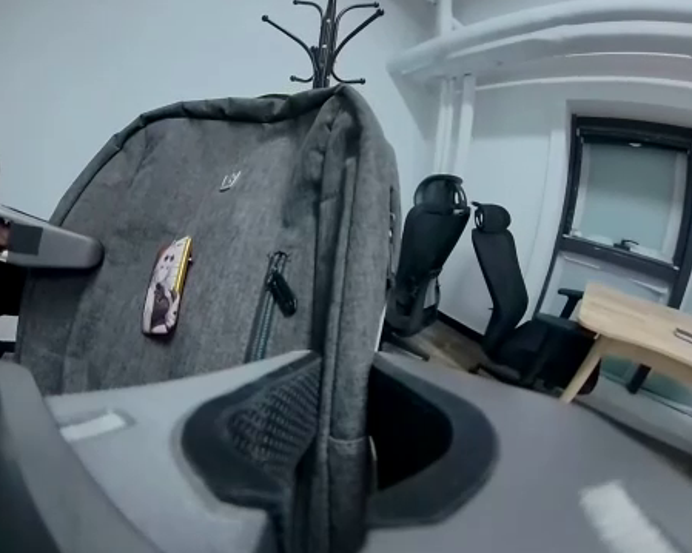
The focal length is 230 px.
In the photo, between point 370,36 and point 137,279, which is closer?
point 137,279

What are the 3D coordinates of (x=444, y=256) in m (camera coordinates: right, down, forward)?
(0.532, -0.098, 1.201)

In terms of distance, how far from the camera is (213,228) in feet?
0.507

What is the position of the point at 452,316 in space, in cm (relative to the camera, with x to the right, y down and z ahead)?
(91.0, 36.3, 192.7)

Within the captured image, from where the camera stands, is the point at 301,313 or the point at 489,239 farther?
the point at 489,239

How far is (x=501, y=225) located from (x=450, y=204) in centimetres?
46.2

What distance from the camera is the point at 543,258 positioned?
1.265 meters

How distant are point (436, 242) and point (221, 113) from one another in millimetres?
1066

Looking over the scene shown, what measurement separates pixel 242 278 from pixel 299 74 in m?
1.534

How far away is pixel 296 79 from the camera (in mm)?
587

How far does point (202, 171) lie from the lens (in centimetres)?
17.1

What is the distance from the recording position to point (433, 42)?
98.2 centimetres

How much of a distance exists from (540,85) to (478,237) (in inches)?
48.98

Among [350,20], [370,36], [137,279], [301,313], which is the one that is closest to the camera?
[301,313]

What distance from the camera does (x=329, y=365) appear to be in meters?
0.100

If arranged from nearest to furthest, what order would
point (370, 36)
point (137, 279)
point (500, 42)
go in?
1. point (137, 279)
2. point (500, 42)
3. point (370, 36)

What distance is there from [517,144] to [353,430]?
1884 mm

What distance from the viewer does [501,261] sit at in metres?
1.108

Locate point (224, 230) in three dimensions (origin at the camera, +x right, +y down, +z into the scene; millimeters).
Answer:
(-87, -31, 152)

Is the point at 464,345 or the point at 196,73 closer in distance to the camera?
the point at 196,73

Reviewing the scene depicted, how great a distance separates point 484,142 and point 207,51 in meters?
1.917

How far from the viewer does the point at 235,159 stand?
0.170 meters

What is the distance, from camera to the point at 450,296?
6.283 ft
